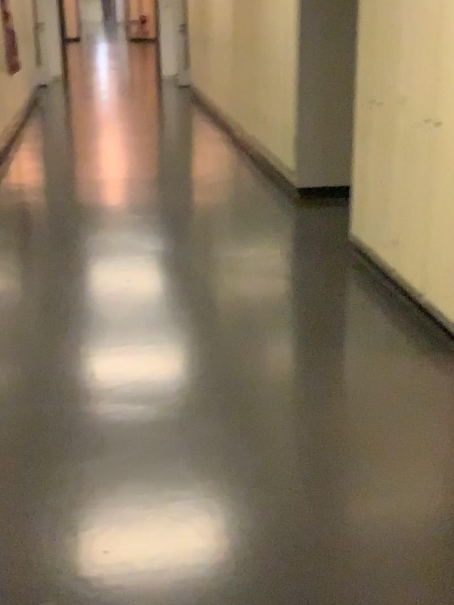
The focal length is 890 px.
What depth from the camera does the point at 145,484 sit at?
2.75m

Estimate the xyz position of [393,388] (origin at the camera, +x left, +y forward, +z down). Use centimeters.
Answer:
(-63, 336, 32)

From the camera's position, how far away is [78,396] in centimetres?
336

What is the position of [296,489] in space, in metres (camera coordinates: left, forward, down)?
(-0.21, 2.70, 0.56)

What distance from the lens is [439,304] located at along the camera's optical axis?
3.80m

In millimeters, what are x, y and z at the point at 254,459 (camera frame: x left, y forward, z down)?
(-90, 2878, 505)

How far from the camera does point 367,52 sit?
4.68 meters

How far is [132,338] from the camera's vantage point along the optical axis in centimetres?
391

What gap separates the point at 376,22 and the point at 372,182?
82cm

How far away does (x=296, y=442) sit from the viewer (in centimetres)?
297

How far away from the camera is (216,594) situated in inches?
88.0

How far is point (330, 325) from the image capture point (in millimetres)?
4007

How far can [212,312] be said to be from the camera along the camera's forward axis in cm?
420
